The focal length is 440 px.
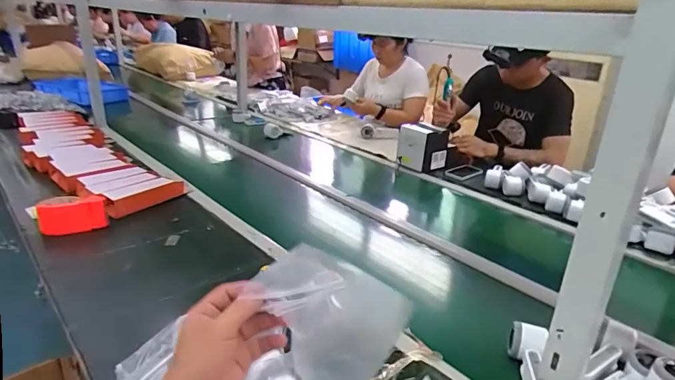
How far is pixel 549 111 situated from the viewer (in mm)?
1705

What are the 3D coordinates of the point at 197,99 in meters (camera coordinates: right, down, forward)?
(-0.804, -0.524, 2.550)

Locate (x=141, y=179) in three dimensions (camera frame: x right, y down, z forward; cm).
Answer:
(-55.0, -3.1, 124.5)

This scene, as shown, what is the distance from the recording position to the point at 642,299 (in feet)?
3.503

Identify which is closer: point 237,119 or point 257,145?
point 257,145

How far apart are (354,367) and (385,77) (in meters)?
1.891

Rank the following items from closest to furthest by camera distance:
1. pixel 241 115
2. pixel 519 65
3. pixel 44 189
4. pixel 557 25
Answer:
pixel 557 25 < pixel 44 189 < pixel 519 65 < pixel 241 115

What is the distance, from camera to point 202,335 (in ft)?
1.285

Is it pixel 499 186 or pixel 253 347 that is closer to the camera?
pixel 253 347

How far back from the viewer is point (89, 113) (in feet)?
6.887

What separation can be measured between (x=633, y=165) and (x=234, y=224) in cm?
90.4

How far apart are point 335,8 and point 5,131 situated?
164.1cm

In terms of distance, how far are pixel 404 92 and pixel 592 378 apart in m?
1.660

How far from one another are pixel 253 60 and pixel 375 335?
250.6 centimetres

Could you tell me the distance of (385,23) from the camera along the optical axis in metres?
0.642

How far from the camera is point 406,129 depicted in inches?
61.63

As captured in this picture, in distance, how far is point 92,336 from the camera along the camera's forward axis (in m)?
0.769

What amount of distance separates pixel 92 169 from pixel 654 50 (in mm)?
1339

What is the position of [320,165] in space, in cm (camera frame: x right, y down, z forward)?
(-7.5, -11.1, 195.9)

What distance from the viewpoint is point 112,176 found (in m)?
1.266

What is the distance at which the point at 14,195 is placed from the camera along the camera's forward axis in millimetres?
1218

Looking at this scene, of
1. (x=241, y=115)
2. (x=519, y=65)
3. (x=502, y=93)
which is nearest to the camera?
(x=519, y=65)

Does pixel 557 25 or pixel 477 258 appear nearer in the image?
pixel 557 25
